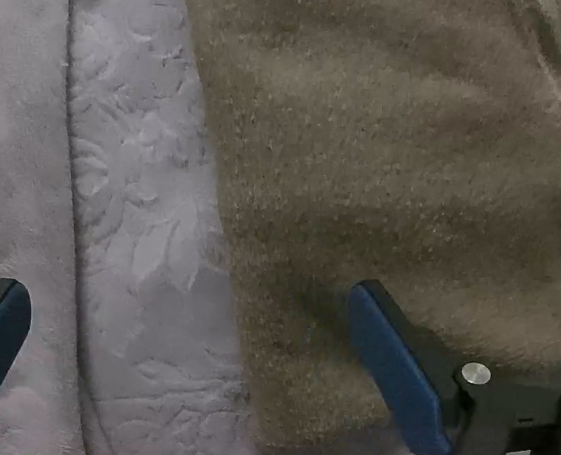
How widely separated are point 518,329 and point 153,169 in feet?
0.608

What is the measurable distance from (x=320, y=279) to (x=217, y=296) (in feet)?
0.163

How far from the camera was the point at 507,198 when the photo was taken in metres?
0.174

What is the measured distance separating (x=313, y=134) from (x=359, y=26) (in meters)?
0.051

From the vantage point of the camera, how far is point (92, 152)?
17.5 centimetres

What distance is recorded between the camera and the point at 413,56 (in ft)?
0.532

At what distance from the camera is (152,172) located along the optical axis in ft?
0.589

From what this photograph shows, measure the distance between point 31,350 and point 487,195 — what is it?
0.204 meters

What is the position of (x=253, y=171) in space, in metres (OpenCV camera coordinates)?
(-0.010, -0.020, 0.152)

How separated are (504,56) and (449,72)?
0.119 feet

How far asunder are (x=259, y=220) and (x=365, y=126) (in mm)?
52

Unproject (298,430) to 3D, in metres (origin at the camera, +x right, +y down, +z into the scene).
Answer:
(0.011, 0.080, 0.157)

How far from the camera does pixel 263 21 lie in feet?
0.493

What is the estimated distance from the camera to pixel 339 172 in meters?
0.155

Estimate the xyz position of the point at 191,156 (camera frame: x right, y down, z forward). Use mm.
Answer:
(-39, -31, 182)

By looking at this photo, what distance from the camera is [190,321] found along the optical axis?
0.181m

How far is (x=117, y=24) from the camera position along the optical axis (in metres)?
0.175

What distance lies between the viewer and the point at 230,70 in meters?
0.150
